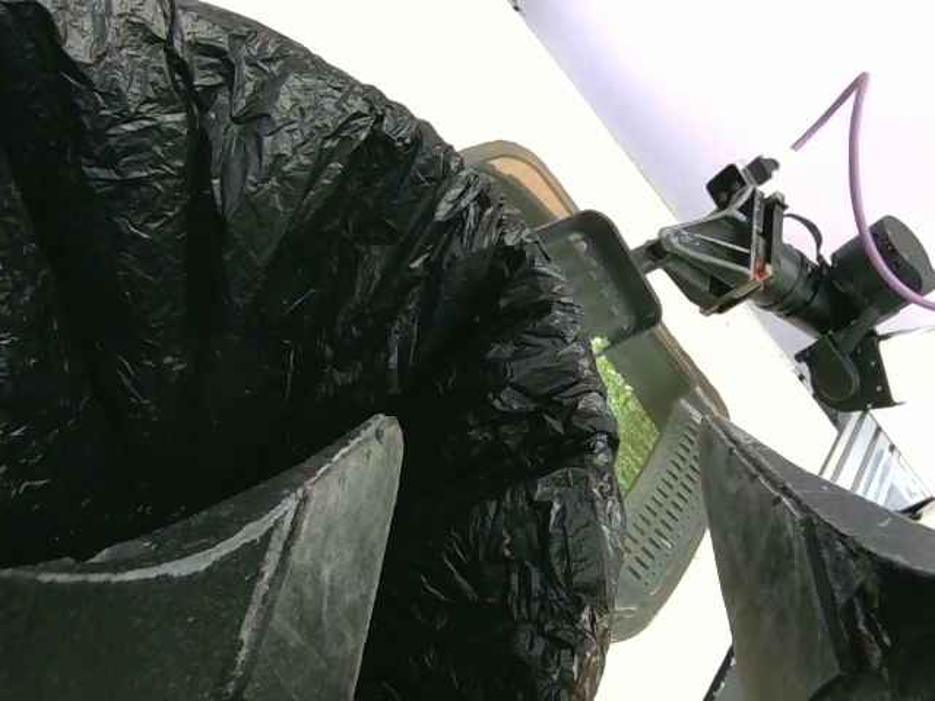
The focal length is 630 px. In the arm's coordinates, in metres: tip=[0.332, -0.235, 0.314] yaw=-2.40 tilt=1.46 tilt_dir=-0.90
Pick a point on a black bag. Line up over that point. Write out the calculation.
Black bag: at (284, 263)
Where the gripper would land: (446, 509)
Error right in the image ≈ -0.065 m
Error up in the image ≈ 0.071 m
Image right, in the arm's axes = (cos(yaw), sin(yaw)) = (cos(-2.40), sin(-2.40)) = (-0.737, -0.675)
Image up, in the arm's axes = (-sin(yaw), cos(yaw)) = (0.675, -0.737)
Move = error right × image right + error up × image up = -0.065 × (-0.737, -0.675) + 0.071 × (0.675, -0.737) = (0.096, -0.008) m
Target = tip + move = (0.332, -0.235) + (0.096, -0.008) = (0.428, -0.243) m
Distance to move = √(0.096² + (-0.008)²) = 0.096 m
Already lined up (within 0.02 m)? 0.096 ≥ 0.02, so no
